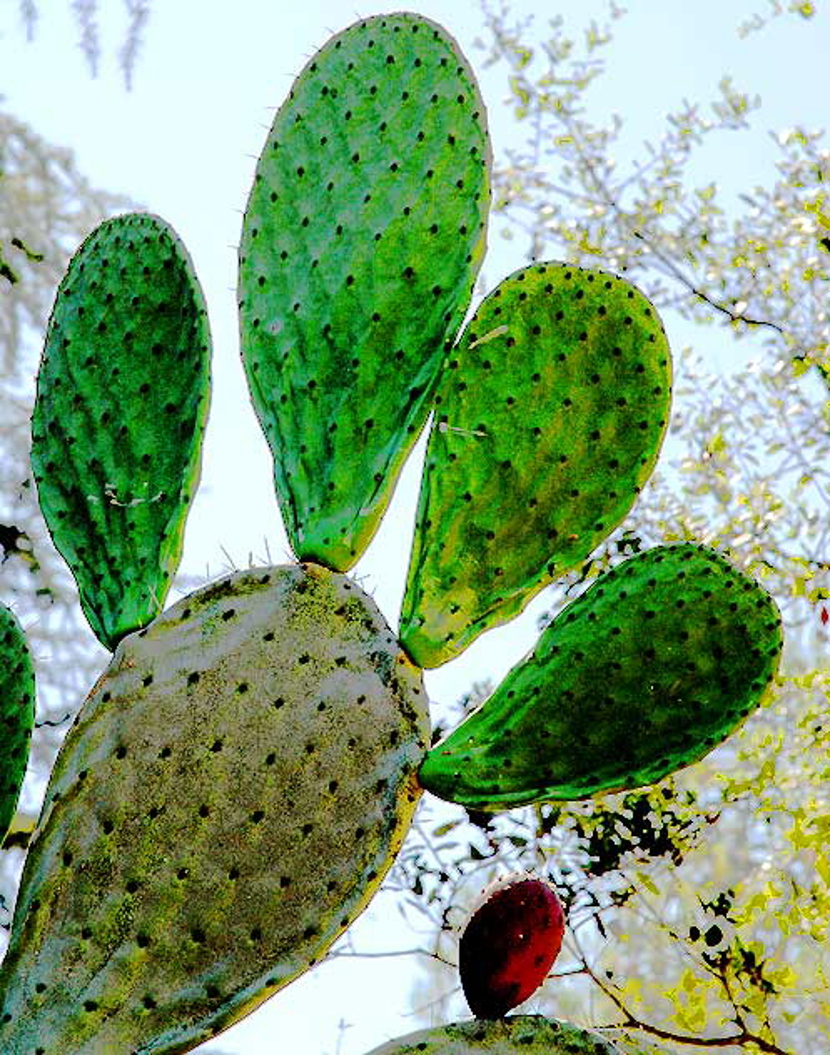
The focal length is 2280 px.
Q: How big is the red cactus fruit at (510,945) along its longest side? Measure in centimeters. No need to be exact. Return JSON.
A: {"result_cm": 8}
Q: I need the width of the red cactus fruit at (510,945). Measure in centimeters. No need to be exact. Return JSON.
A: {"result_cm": 5}
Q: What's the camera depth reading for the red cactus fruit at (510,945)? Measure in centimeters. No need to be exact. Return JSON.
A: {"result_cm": 118}
